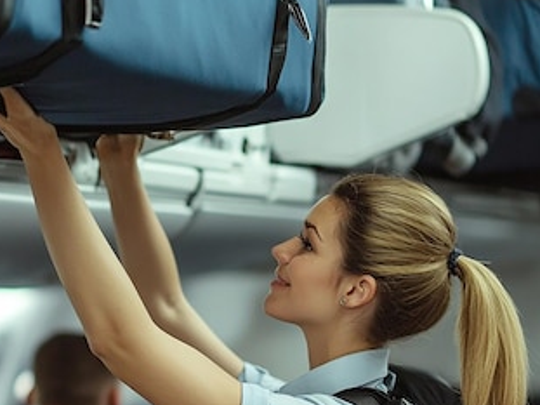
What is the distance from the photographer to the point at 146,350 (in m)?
2.37

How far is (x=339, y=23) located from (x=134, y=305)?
179 cm

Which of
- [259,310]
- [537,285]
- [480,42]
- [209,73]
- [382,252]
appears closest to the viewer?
[209,73]

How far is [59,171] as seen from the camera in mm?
2351

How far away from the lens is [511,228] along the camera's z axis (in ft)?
22.1

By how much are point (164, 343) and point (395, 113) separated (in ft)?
5.65

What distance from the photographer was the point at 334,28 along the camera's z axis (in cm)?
402

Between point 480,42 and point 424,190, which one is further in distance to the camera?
point 480,42

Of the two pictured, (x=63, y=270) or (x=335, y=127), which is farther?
(x=335, y=127)

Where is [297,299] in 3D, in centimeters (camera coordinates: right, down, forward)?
(5, 17, 268)

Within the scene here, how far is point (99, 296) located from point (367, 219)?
1.70 ft

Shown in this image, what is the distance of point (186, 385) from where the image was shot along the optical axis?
2.38 metres

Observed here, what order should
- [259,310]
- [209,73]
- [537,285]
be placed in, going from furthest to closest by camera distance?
[537,285]
[259,310]
[209,73]

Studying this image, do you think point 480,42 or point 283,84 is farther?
point 480,42

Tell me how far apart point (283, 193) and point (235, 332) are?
12.3ft

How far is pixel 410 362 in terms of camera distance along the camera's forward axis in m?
9.08

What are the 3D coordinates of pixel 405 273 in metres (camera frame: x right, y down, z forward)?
(0.23, 0.12, 2.66)

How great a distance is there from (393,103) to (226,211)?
56 centimetres

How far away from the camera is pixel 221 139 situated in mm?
3978

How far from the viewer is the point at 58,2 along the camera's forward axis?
1.91 metres

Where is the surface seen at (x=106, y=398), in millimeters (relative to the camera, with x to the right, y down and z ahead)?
(-521, 627, 4911)

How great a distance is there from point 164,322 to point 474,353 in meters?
0.72

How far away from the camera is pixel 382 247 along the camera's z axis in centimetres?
264
